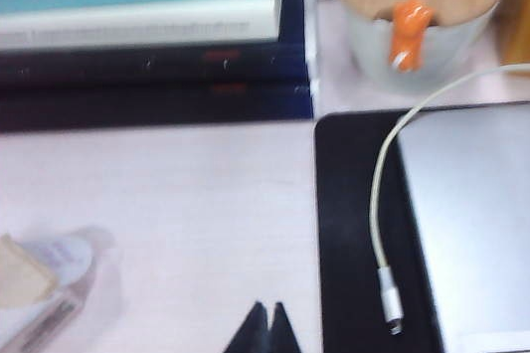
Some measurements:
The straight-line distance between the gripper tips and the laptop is 0.20 m.
